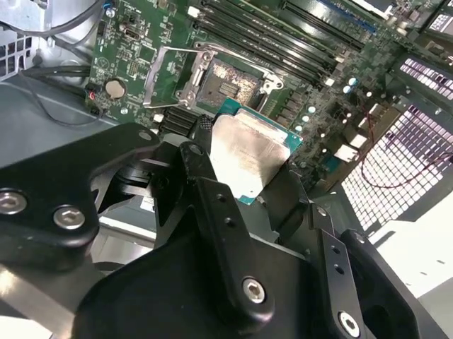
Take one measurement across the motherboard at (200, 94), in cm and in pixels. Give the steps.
Real span: about 31.7 cm
Edges: (88, 94), (387, 94)
Apparent span = 387 - 88 = 299 px
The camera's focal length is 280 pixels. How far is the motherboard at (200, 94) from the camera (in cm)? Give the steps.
Depth = focal length * real span / apparent span = 280 * 31.7 / 299 = 29.7 cm
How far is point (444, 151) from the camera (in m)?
0.224
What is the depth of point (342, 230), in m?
0.283
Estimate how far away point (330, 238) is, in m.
0.097
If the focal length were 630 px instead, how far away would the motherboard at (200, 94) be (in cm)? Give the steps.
Depth = focal length * real span / apparent span = 630 * 31.7 / 299 = 66.8 cm
